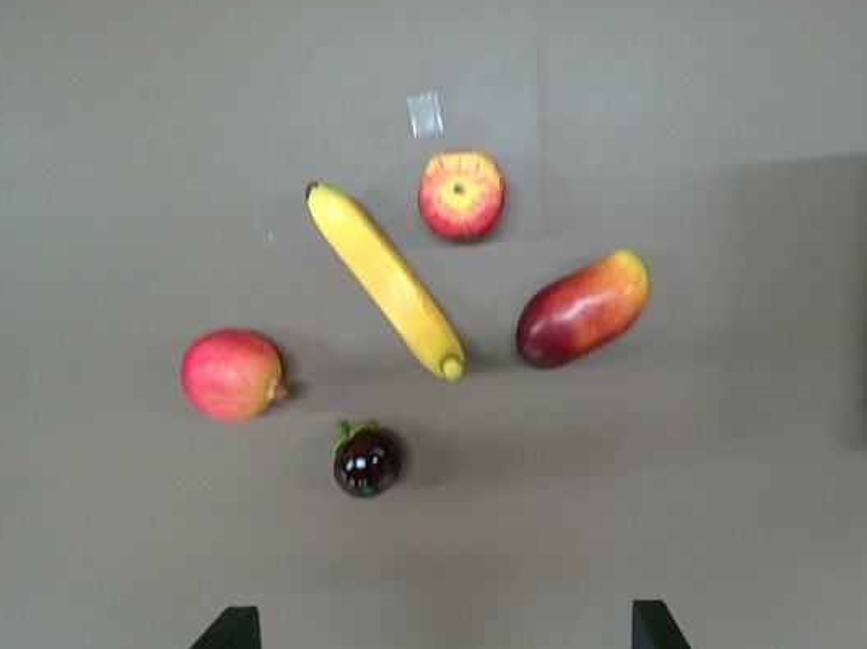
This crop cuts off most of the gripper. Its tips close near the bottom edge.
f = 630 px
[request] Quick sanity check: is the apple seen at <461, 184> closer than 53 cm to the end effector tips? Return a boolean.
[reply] True
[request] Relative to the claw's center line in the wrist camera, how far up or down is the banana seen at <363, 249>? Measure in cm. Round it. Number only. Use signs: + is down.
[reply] -14
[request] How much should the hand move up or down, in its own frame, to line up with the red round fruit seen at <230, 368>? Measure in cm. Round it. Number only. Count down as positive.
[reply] -4
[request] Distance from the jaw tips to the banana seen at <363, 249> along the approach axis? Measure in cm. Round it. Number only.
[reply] 35
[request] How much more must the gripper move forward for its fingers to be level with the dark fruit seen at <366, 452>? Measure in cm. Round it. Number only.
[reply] 37
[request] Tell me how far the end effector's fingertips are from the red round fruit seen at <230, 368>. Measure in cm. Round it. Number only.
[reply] 40
